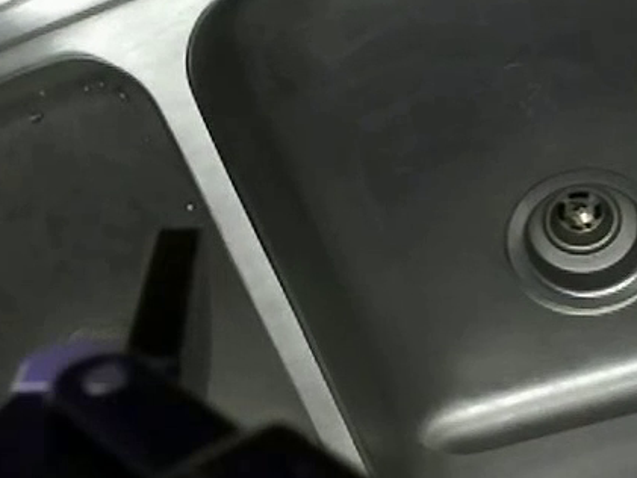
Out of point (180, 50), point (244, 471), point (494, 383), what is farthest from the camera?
point (494, 383)

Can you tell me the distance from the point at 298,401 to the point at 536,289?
18.8cm

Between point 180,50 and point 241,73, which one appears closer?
point 180,50

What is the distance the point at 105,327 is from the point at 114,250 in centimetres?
6.8

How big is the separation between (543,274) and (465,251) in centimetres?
5.8

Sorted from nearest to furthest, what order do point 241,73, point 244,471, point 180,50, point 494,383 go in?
point 244,471, point 180,50, point 241,73, point 494,383

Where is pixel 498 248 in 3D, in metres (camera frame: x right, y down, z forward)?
(0.127, 0.006, 0.792)

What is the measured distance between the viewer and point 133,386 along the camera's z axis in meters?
0.12

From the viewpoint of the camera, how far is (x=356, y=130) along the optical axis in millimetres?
759

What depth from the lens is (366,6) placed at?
0.72 m

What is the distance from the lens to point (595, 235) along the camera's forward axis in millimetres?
781

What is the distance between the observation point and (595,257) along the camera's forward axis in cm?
78.8

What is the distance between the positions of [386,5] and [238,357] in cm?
28.1

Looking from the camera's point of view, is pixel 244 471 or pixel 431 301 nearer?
pixel 244 471

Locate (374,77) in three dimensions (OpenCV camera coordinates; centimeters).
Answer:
(3.7, -10.9, 74.1)

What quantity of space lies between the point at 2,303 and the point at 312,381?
283 millimetres

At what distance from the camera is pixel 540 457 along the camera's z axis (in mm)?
817

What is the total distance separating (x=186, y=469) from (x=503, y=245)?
0.71 m

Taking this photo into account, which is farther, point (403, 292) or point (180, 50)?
point (403, 292)

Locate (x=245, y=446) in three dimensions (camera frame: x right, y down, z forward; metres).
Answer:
(-0.006, 0.018, 0.098)

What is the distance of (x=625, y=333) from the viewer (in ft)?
2.66

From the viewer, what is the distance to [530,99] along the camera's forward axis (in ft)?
2.43

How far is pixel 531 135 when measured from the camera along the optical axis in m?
0.75
